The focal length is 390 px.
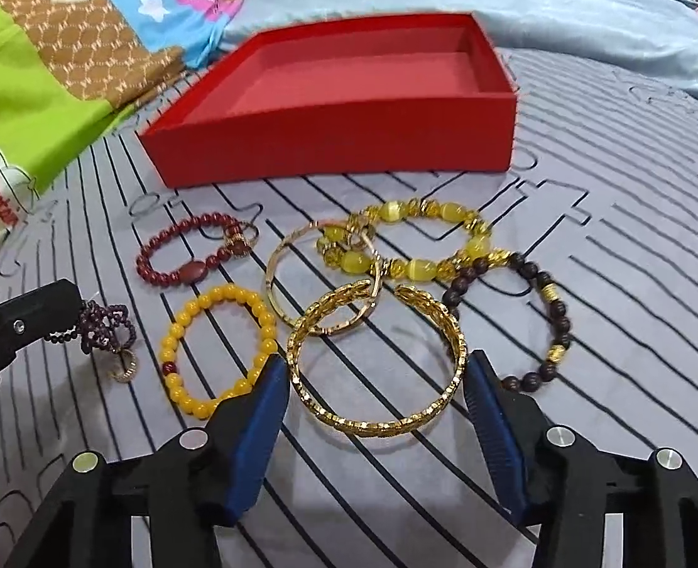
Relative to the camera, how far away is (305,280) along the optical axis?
0.616ft

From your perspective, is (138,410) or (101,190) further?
(101,190)

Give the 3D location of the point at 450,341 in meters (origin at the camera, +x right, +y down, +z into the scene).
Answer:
(0.040, 0.023, 0.152)

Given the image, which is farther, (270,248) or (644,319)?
(270,248)

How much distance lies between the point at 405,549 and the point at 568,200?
0.191 meters

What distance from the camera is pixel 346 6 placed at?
0.447 m

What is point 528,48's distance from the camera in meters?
0.382

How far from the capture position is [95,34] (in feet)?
1.241

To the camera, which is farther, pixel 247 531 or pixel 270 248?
pixel 270 248

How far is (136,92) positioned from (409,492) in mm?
521

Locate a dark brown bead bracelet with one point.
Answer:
(533,322)

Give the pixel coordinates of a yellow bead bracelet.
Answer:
(213, 346)

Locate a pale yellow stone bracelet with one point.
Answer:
(406, 243)

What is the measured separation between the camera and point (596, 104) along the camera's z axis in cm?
25.8

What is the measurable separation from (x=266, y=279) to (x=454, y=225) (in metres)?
0.099

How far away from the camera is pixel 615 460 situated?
62 mm

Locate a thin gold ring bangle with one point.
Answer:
(323, 281)

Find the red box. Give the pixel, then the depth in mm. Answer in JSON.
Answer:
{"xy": [337, 140], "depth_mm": 213}

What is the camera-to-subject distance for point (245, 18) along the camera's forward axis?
504mm

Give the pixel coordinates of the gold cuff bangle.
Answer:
(378, 356)

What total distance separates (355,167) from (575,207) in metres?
0.131

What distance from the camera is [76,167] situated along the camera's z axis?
33.7cm

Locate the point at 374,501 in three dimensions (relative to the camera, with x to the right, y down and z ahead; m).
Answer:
(0.008, 0.075, 0.120)
